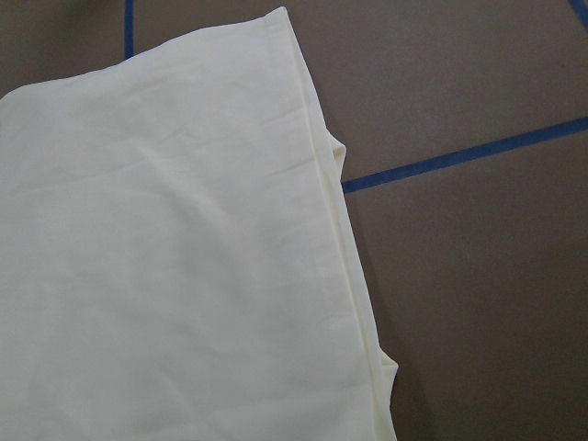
Relative to the camera, pixel (169,132) sits at a depth of 387 millimetres.
The depth of pixel (16,425) is 306 millimetres.
Pixel (427,134) appears at a camera distance of 326 millimetres.
The camera depth at pixel (547,362) is 248 millimetres.
Pixel (16,425) lies at a distance from pixel (169,132) of about 258 millimetres.
Pixel (551,182) and pixel (88,28) differ in depth, and the closer of them is pixel (551,182).
